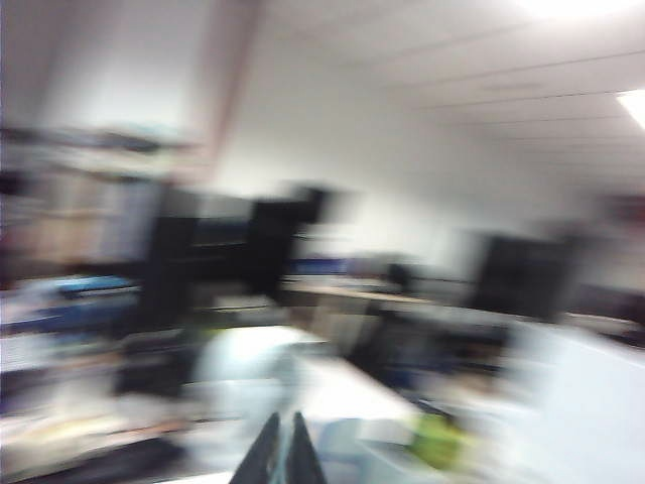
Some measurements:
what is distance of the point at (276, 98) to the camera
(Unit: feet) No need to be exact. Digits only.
14
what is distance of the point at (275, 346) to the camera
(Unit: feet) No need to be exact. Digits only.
3
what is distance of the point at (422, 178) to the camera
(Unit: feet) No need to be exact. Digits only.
17
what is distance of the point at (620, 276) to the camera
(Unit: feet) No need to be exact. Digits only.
20
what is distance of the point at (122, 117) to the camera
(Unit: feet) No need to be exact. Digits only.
11
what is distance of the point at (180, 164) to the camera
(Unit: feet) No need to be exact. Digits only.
12
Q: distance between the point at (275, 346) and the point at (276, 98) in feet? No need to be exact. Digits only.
12
